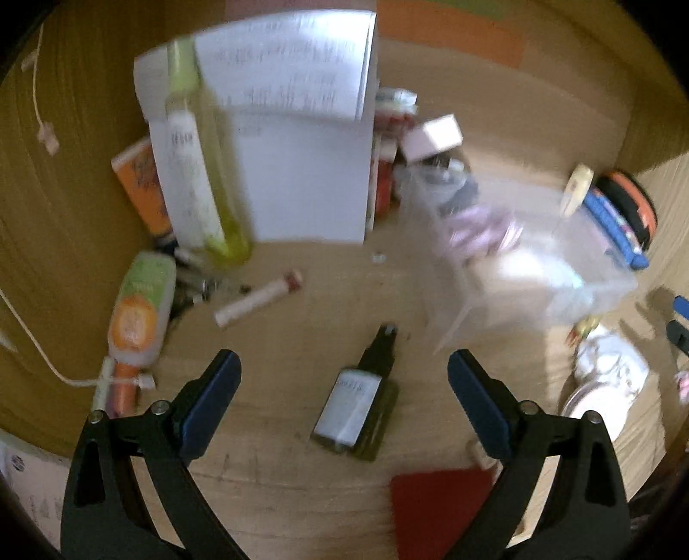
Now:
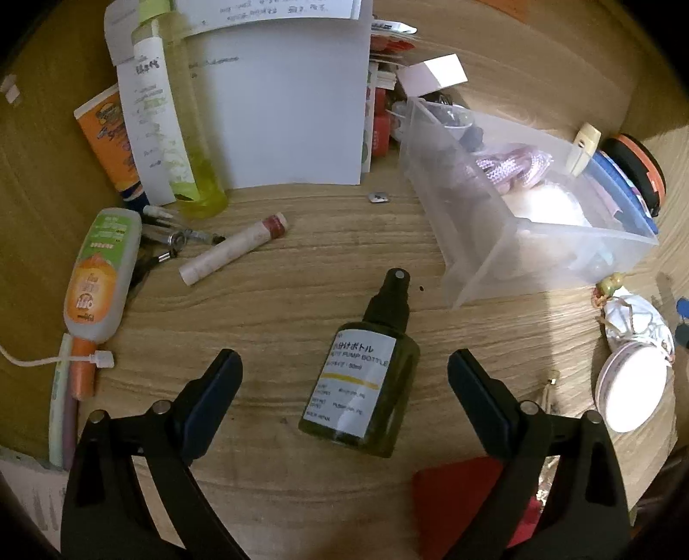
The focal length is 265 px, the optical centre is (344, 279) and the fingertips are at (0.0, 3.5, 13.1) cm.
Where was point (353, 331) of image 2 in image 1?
[350, 373]
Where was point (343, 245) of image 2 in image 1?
[348, 299]
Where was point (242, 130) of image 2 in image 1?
[264, 194]
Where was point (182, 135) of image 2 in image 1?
[214, 200]
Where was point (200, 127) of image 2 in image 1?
[228, 190]
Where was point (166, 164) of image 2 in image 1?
[200, 223]
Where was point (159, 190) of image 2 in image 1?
[190, 239]
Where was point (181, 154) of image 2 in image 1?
[213, 216]
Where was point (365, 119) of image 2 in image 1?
[369, 186]
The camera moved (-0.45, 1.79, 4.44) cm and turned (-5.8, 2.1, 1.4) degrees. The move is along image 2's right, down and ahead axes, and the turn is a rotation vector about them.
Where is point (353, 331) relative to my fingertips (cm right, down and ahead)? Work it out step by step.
In image 1: (350, 373)
Lens distortion: too large to triangulate
Depth ~ 10.9 cm
Right of the camera = (x - centre x) * depth / focal length = (353 - 344) * 10.9 / 265 = 0.4 cm
Down from the camera = (y - centre y) * depth / focal length = (331 - 279) * 10.9 / 265 = 2.1 cm
From the fingertips = (right, down, depth) - fingertips = (0.4, 2.1, 10.9) - (0.0, 3.5, 13.1) = (0.4, -1.4, -2.2) cm
Is that point where the fingertips would close? no
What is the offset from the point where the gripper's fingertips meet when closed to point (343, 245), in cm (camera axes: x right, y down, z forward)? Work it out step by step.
In image 1: (348, 299)
Lens distortion: small
Corrected for the turn = (348, 299) rotated by (5.8, -2.1, -1.4) degrees = (338, 272)
Disparity in y = 272 - 245 = 27 px
Pixels from centre = 272 - 279 = -7 px
Depth = (focal length * move down - pixels from centre * move ahead) / disparity = (265 * 1.79 - (-7) * 4.44) / 27 = (474.35 - (-31.08)) / 27 = 505.43 / 27 = 18.7 cm
Right of the camera = (x - centre x) * depth / focal length = (343 - 344) * 18.7 / 265 = -0.1 cm
Down from the camera = (y - centre y) * depth / focal length = (245 - 279) * 18.7 / 265 = -2.4 cm
From the fingertips = (right, down, depth) - fingertips = (-0.1, -2.4, 18.7) - (0.0, 3.5, 13.1) = (-0.1, -5.9, 5.6) cm
Is that point where the fingertips would close? no
